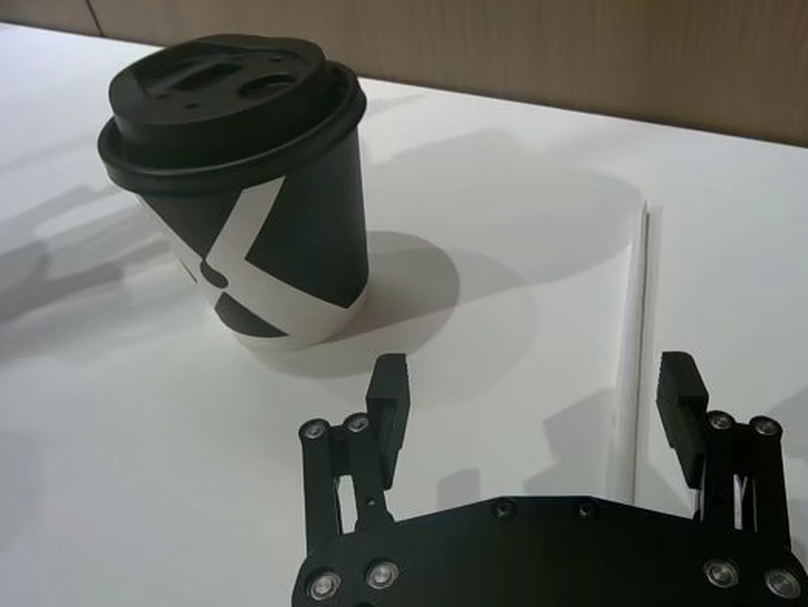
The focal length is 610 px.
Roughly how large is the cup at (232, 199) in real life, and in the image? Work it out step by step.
Real size: about 11.6 cm
Opposite edges: (229, 36), (235, 334)
Size in pixels = sqrt((235 - 229)^2 + (334 - 36)^2) = 298 px
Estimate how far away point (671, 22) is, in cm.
34.8
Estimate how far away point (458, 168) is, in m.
0.358
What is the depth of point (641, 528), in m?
0.109
